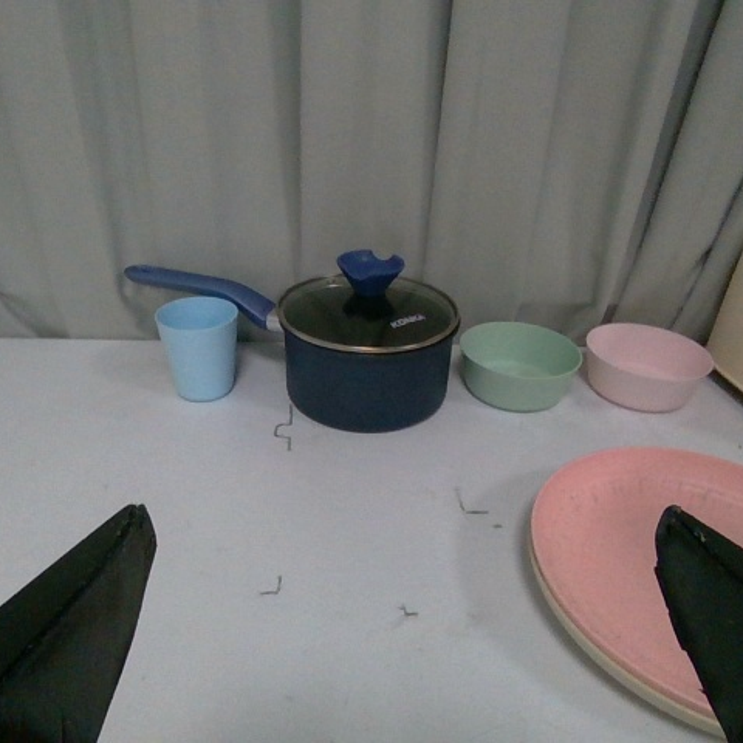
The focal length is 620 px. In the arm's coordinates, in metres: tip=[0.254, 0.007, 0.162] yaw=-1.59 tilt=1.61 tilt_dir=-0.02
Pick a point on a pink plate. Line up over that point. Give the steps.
Pink plate: at (599, 510)
Spot straight below the gripper: below the image
Offset right in the image ≈ 0.200 m
Offset up in the image ≈ 0.281 m
Image right, in the arm's axes = (cos(yaw), sin(yaw)) = (cos(-1.59), sin(-1.59)) = (-0.019, -1.000)
Image up, in the arm's axes = (-sin(yaw), cos(yaw)) = (1.000, -0.019)
Move = offset right × image right + offset up × image up = 0.200 × (-0.019, -1.000) + 0.281 × (1.000, -0.019) = (0.277, -0.205) m
Target = tip + move = (0.254, 0.007) + (0.277, -0.205) = (0.531, -0.198) m
Distance to move = √(0.277² + (-0.205)²) = 0.345 m
Lined up before moving (within 0.02 m)? 0.345 ≥ 0.02, so no
